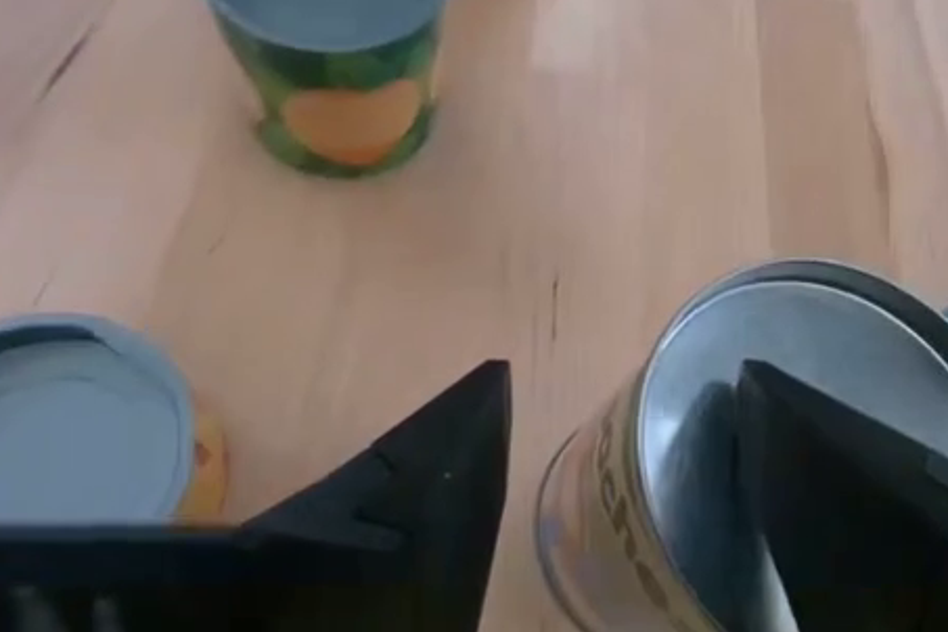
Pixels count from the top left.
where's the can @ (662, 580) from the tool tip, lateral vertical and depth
Right: 0 cm, down: 2 cm and back: 2 cm.
